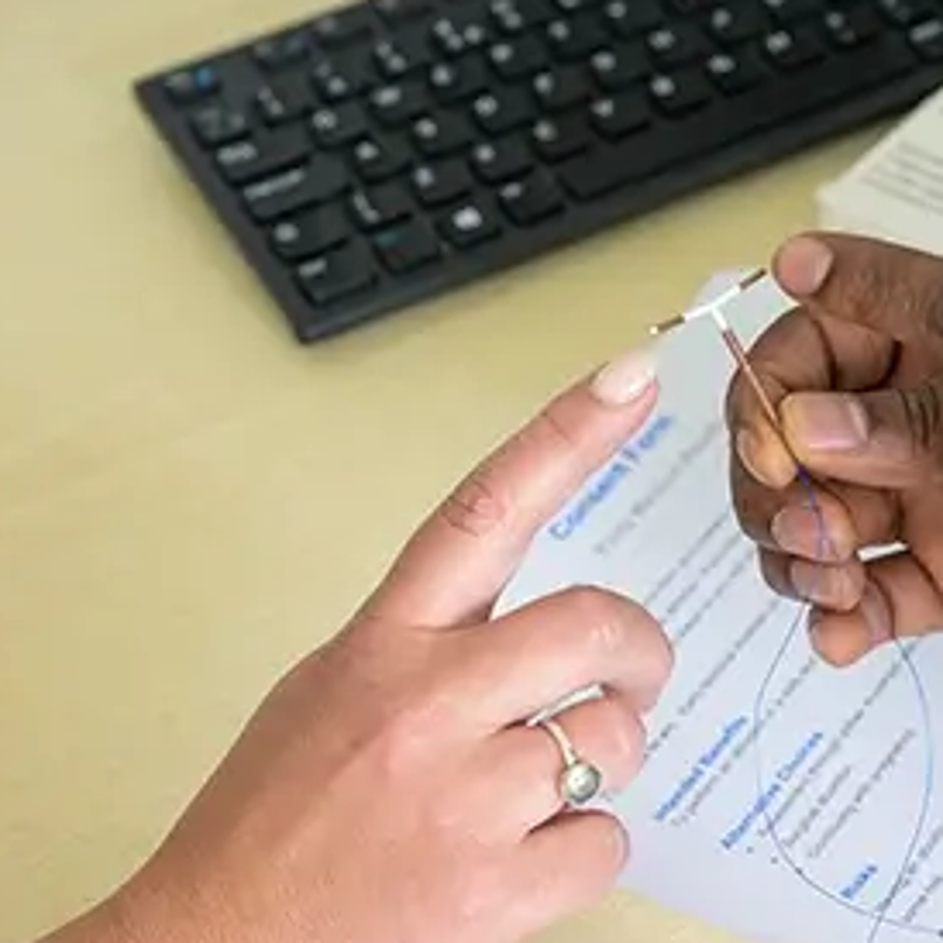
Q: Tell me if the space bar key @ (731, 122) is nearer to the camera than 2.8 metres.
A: Yes
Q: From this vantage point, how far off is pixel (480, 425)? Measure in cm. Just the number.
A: 113.4
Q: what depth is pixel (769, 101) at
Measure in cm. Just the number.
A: 120.1
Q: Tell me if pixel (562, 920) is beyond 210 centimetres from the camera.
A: No
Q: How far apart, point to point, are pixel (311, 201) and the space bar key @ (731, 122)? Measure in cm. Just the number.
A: 12.2
